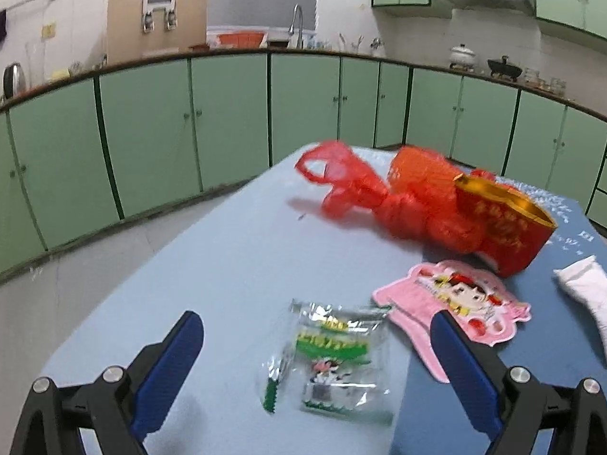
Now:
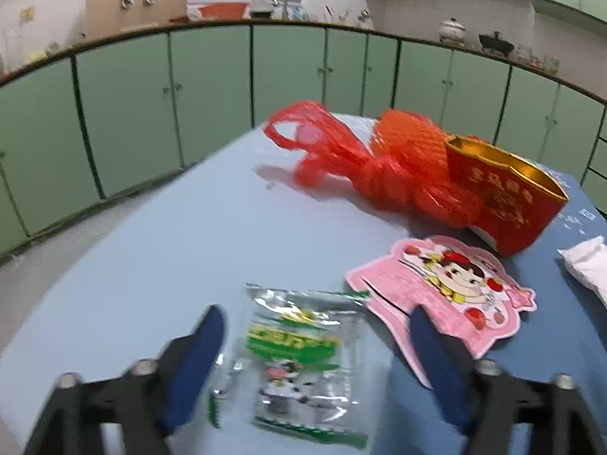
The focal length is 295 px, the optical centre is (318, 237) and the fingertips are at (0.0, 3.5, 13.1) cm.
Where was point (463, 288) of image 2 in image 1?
[468, 303]
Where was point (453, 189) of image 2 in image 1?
[460, 219]
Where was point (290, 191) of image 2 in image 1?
[319, 221]
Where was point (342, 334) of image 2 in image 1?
[371, 338]
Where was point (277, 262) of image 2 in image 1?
[312, 282]
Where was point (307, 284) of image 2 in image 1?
[341, 300]
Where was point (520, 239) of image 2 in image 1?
[518, 262]
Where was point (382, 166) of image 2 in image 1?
[400, 201]
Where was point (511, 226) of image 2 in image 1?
[510, 251]
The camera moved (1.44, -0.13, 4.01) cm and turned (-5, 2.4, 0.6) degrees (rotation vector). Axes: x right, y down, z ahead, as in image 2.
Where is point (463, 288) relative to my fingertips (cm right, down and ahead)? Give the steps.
In image 1: (468, 303)
Lens distortion: too large to triangulate
Estimated depth: about 16.6 cm
Right of the camera: about 9.0 cm
Down from the camera: about 3.2 cm
From the fingertips = (right, down, depth) - fingertips = (9.0, 3.2, 16.6) - (0.0, 3.5, 13.1) = (9.0, -0.3, 3.5) cm
Would the fingertips close on that exact spot? no
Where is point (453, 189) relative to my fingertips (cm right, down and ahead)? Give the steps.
In image 1: (460, 219)
Lens distortion: too large to triangulate
Estimated depth: about 20.3 cm
Right of the camera: about 10.1 cm
Down from the camera: about -3.6 cm
From the fingertips = (right, down, depth) - fingertips = (10.1, -3.6, 20.3) - (0.0, 3.5, 13.1) = (10.1, -7.1, 7.2) cm
Would the fingertips close on that exact spot? no
